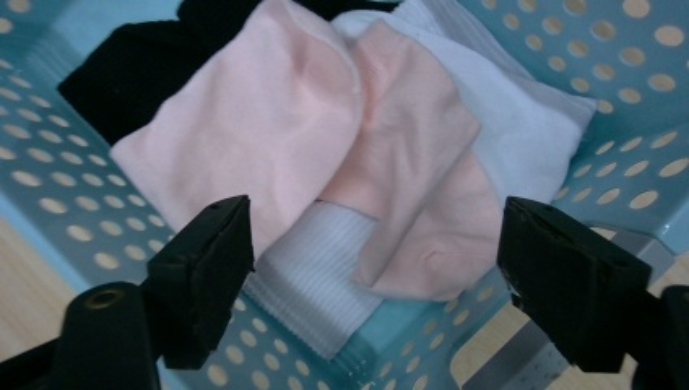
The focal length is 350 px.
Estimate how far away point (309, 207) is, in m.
0.181
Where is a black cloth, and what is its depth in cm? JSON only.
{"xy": [151, 54], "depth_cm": 18.9}
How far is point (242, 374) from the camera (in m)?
0.140
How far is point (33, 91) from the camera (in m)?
0.187
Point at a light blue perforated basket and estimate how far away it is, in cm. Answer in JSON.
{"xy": [603, 49], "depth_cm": 14.4}
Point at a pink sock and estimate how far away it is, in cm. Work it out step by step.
Pixel: (249, 134)
Endpoints: (167, 221), (345, 47)
Span in pixels = √((345 − 167)² + (221 − 47)²) = 249 px
Actual span ≈ 11.1 cm
Distance = focal length × actual span / span in pixels = 350 × 11.1 / 249 = 15.6 cm
